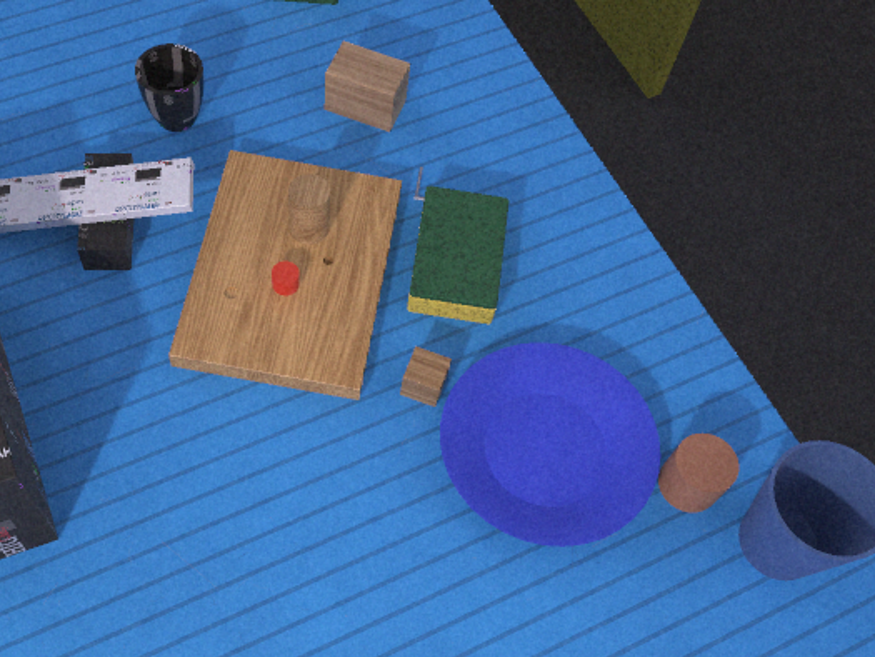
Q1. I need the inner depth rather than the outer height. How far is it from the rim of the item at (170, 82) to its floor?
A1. 53 mm

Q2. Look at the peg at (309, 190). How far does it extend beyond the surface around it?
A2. 48 mm

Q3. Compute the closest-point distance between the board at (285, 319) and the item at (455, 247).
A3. 20 mm

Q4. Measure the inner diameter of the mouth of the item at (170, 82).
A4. 47 mm

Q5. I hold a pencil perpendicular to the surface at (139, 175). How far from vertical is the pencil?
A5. 10 deg

